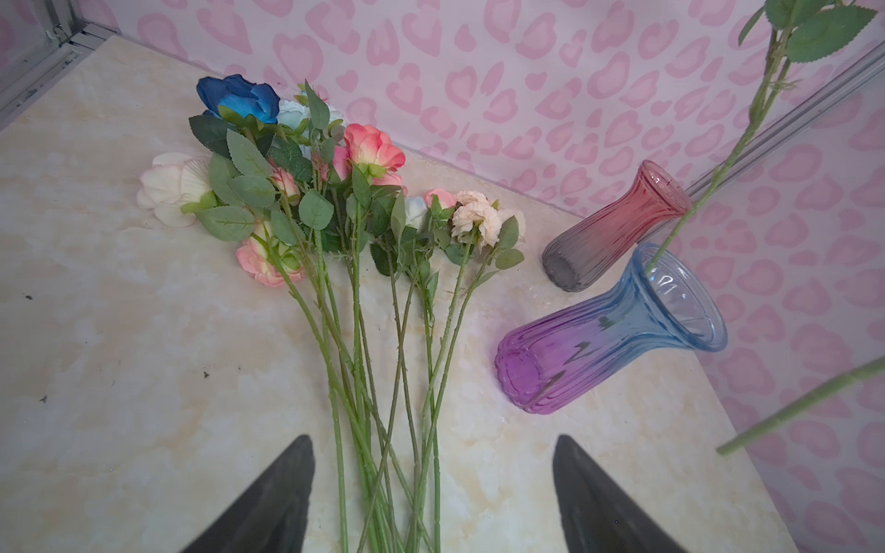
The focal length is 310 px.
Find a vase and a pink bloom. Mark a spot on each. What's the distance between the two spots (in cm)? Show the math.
Vase: pixel (560, 354), depth ≈ 33.5 cm
Pink bloom: pixel (373, 150), depth ≈ 40.7 cm
Gap in the image plane ≈ 31.8 cm
Depth gap = 40.7 − 33.5 = 7.2 cm
Distance = √(gap in the image plane² + depth gap²) = √(31.8² + 7.2²) = 32.6 cm
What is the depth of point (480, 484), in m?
0.33
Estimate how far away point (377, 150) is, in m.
0.41
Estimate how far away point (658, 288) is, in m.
0.31
